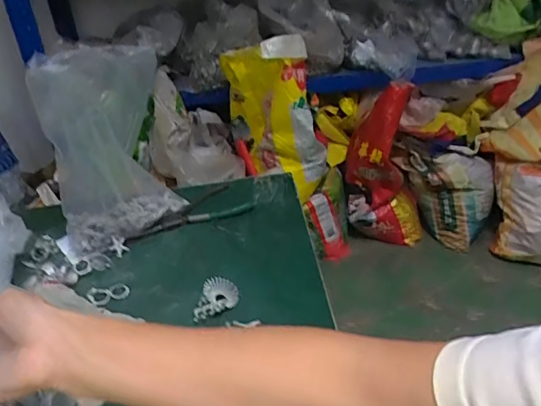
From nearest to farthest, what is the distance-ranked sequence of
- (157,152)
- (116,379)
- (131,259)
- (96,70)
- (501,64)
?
(116,379) → (96,70) → (131,259) → (157,152) → (501,64)

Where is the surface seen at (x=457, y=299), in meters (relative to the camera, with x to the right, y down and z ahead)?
(0.586, 0.303, 1.525)

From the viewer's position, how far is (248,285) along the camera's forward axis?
60.8 centimetres

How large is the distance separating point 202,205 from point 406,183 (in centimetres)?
123.2

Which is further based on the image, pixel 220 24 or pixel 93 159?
pixel 220 24

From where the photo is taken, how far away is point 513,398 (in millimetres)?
244

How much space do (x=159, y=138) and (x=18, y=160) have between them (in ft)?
2.916

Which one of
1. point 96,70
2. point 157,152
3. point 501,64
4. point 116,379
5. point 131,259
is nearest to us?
point 116,379

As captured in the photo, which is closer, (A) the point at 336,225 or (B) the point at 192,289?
(B) the point at 192,289

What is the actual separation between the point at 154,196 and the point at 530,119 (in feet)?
4.678

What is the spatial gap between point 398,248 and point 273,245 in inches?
49.97

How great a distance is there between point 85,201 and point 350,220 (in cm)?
129.2

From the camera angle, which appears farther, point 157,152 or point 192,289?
point 157,152

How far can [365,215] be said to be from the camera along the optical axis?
183.4 cm

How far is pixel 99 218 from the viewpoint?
0.668 meters

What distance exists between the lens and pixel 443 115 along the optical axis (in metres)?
1.825

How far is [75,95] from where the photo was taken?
557 mm

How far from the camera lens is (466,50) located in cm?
192.2

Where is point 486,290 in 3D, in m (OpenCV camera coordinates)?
(0.673, 0.273, 1.512)

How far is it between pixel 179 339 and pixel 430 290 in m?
1.394

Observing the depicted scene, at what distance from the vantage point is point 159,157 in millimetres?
1558

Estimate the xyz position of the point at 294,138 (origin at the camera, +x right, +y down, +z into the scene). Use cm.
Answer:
(7.8, -21.3, 159.5)

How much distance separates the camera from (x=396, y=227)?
6.081 ft
